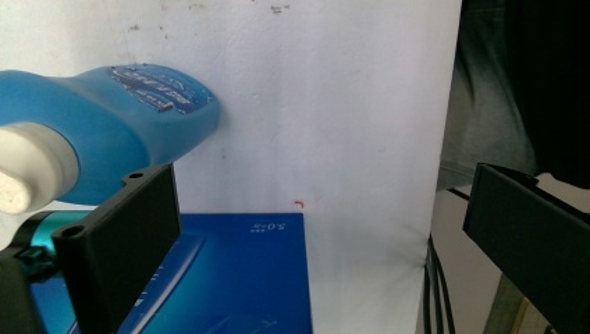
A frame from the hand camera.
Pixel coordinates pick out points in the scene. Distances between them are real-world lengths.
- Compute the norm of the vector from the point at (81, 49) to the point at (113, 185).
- The distance is about 223 mm.
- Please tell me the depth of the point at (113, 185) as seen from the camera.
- About 121 mm.
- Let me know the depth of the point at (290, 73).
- Close to 281 mm.
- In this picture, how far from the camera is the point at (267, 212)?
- I'd say 328 mm.
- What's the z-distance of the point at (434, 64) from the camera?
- The depth is 281 mm.
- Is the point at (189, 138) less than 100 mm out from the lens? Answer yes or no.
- no
